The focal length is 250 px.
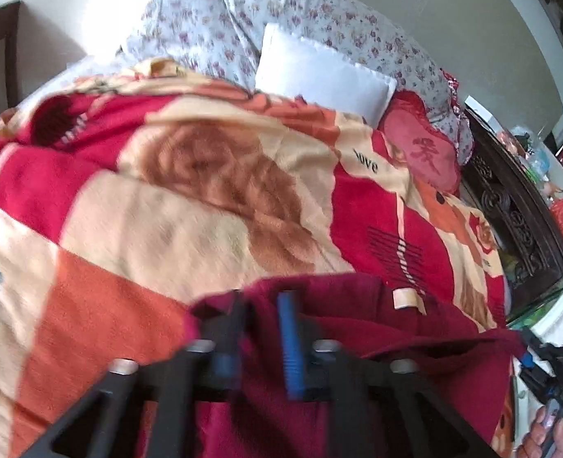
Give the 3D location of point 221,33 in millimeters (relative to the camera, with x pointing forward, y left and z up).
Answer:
(527, 150, 540)

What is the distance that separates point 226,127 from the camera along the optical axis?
25.7 cm

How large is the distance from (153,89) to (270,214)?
25.0 centimetres

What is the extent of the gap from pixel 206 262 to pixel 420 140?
0.80m

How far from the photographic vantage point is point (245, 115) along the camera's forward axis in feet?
0.90

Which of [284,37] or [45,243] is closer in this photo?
[45,243]

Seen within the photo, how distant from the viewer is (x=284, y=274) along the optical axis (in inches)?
7.56

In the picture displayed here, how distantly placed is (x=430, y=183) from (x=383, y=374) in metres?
0.77

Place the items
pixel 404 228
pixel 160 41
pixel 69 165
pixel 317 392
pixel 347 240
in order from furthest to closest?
pixel 160 41, pixel 404 228, pixel 347 240, pixel 69 165, pixel 317 392

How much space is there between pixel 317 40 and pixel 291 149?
540 mm

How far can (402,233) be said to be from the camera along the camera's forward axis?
1.194 feet

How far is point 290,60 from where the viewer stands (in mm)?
533

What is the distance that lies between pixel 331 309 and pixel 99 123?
0.31m

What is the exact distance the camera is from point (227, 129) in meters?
0.26

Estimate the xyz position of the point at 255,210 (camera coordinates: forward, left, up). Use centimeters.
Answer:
(23.8, 2.4, 1.8)

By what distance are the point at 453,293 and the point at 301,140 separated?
35.2 centimetres

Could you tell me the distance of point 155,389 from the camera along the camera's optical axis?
2.31 inches

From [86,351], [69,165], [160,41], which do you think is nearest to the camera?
[86,351]

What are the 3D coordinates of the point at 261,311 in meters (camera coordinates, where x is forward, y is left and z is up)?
(0.139, 0.011, -0.047)

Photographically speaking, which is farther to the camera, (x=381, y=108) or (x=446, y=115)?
(x=446, y=115)

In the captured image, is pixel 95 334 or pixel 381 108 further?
pixel 381 108

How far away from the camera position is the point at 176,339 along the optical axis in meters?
0.15

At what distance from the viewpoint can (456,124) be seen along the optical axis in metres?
0.80
